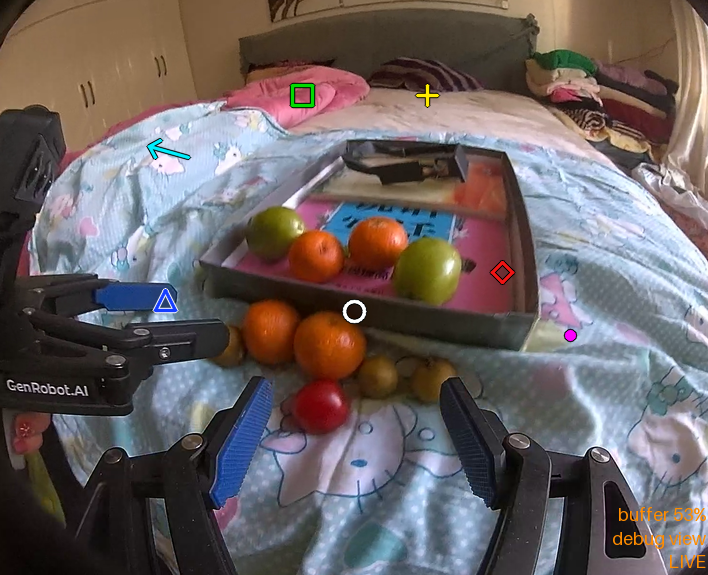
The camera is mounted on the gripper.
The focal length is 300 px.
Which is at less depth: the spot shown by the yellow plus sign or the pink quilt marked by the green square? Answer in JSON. {"result": "pink quilt marked by the green square"}
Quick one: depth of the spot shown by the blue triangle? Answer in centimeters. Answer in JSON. {"result_cm": 17.9}
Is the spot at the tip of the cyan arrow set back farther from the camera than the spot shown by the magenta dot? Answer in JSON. {"result": true}
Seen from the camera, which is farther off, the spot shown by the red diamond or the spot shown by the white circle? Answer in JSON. {"result": "spot shown by the red diamond"}
